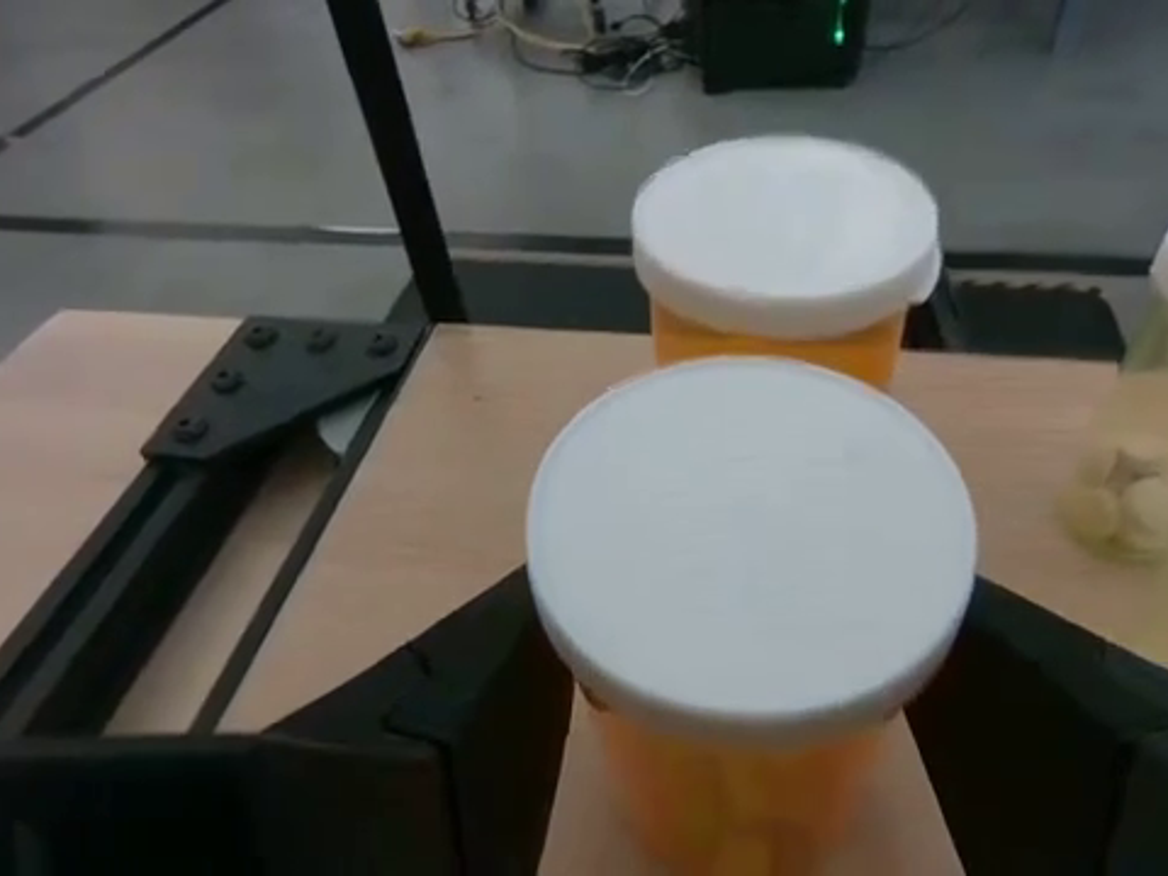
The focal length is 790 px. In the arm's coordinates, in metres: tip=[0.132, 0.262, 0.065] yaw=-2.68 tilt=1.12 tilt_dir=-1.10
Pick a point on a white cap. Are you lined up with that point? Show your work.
White cap: at (750, 573)
Going straight down, the gripper lands at: (730, 583)
Offset right in the picture ≈ 0.000 m
Offset up in the picture ≈ -0.019 m
Picture right, in the arm's axes = (cos(yaw), sin(yaw)) = (cos(-2.68), sin(-2.68)) = (-0.895, -0.445)
Picture up, in the arm's axes = (-sin(yaw), cos(yaw)) = (0.445, -0.895)
Move = offset right * picture right + offset up * picture up = 0.000 * (-0.895, -0.445) + (-0.019) * (0.445, -0.895) = (-0.008, 0.017) m
Goal = tip + move = (0.132, 0.262) + (-0.008, 0.017) = (0.124, 0.279) m
Length of the move = sqrt((-0.008)^2 + 0.017^2) = 0.019 m
Lined up (within 0.02 m)? 0.019 < 0.02, so yes
